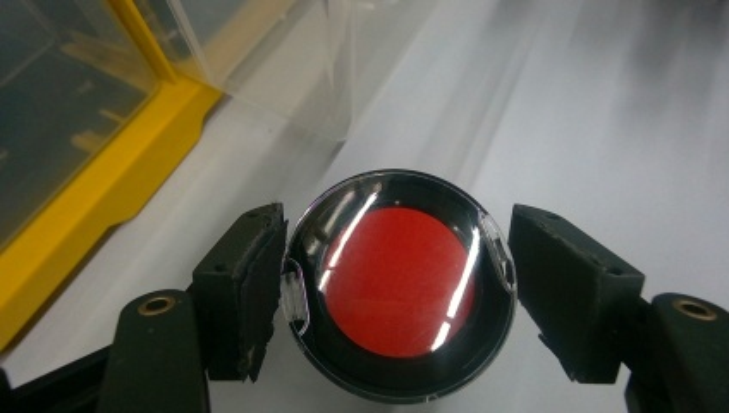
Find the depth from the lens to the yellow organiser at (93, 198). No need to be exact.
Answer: 14 centimetres
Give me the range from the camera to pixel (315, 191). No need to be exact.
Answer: 17 centimetres
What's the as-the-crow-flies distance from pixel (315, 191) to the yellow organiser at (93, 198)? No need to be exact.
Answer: 9 centimetres
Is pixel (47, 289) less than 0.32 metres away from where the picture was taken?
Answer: Yep
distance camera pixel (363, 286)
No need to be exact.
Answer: 8 centimetres
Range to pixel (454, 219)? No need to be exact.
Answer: 9 centimetres
